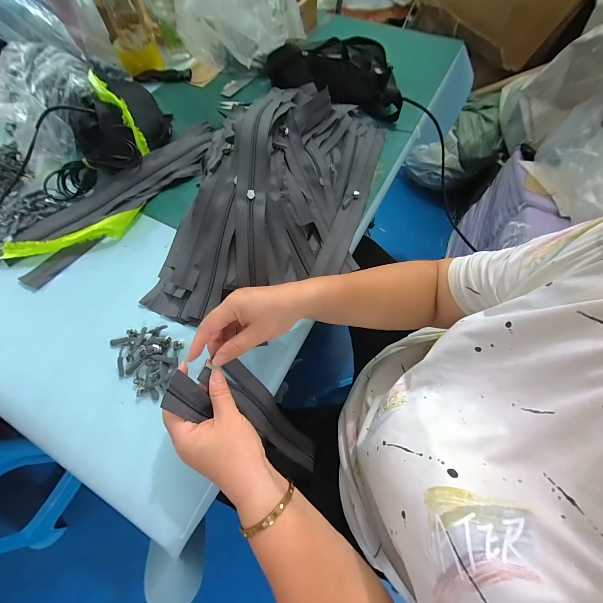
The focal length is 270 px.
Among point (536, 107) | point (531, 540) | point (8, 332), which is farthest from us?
point (536, 107)

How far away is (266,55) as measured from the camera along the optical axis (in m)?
0.595

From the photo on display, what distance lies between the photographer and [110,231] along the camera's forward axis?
424mm

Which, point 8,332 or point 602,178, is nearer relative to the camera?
point 8,332

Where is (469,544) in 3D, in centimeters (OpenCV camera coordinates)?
(10.2, 14.7, 16.1)

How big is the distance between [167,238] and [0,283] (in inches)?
9.65

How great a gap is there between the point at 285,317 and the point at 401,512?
194 millimetres

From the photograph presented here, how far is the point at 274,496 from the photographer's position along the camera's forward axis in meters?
0.244

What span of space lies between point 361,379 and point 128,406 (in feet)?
1.076

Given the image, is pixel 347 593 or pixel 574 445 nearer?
pixel 574 445

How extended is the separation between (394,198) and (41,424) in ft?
4.997

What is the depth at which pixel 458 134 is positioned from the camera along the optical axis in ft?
3.987

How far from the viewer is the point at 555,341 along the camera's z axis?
0.200 meters

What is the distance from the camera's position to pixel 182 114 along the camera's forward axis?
0.610 meters

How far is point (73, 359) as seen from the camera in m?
0.347

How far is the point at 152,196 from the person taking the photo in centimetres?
46.8

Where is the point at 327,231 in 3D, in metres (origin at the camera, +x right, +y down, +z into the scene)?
(0.041, -0.110, 0.417)

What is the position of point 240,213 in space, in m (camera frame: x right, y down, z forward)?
(-0.082, -0.118, 0.357)

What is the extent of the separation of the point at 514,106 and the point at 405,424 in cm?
146.7

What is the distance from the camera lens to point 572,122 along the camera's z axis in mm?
963

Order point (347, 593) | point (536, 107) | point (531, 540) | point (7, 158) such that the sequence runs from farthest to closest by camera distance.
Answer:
1. point (536, 107)
2. point (7, 158)
3. point (347, 593)
4. point (531, 540)

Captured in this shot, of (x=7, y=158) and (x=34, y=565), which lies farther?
(x=34, y=565)

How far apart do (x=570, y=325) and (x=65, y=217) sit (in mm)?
670
